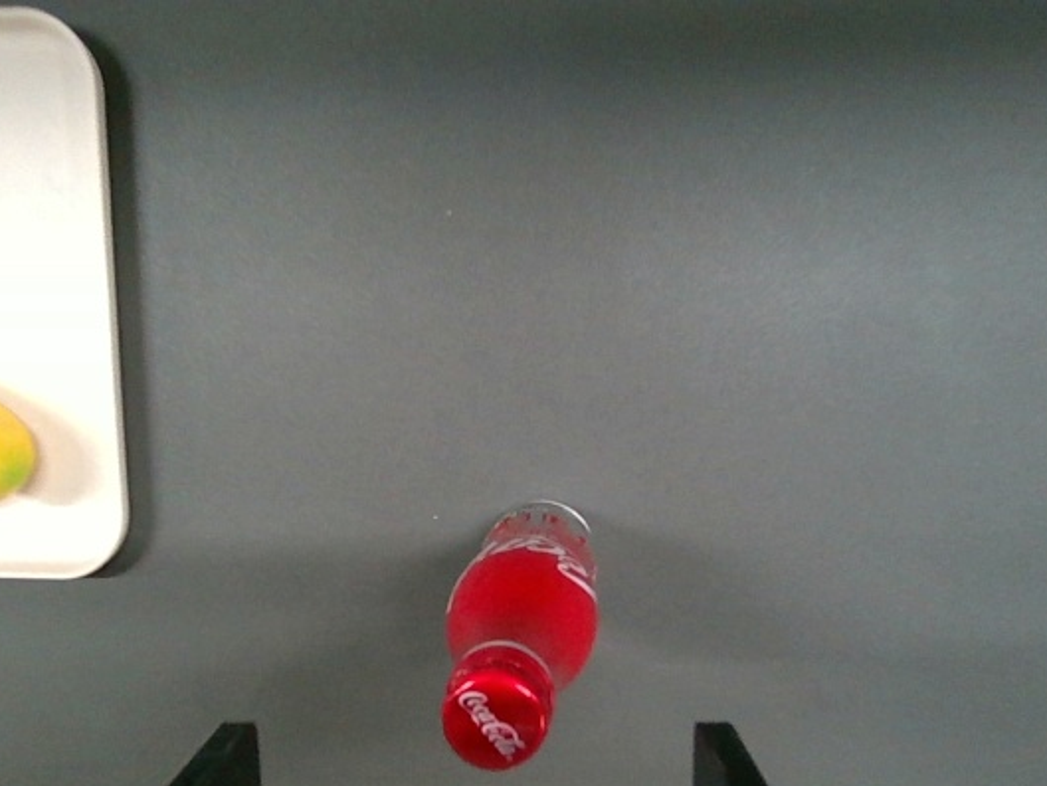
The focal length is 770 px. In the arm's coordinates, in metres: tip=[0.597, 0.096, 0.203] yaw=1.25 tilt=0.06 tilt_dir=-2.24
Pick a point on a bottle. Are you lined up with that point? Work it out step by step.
Bottle: pixel (521, 632)
Spot straight below the gripper: (483, 685)
Offset right in the picture ≈ 0.008 m
Offset up in the picture ≈ 0.002 m
Picture right, in the arm's axes = (cos(yaw), sin(yaw)) = (cos(1.25), sin(1.25)) = (0.315, 0.949)
Picture up, in the arm's axes = (-sin(yaw), cos(yaw)) = (-0.949, 0.315)
Move = offset right × picture right + offset up × picture up = 0.008 × (0.315, 0.949) + 0.002 × (-0.949, 0.315) = (0.001, 0.008) m
Target = tip + move = (0.597, 0.096) + (0.001, 0.008) = (0.598, 0.104) m
Distance to move = √(0.001² + 0.008²) = 0.008 m
Lined up (within 0.02 m)? 0.008 < 0.02, so yes
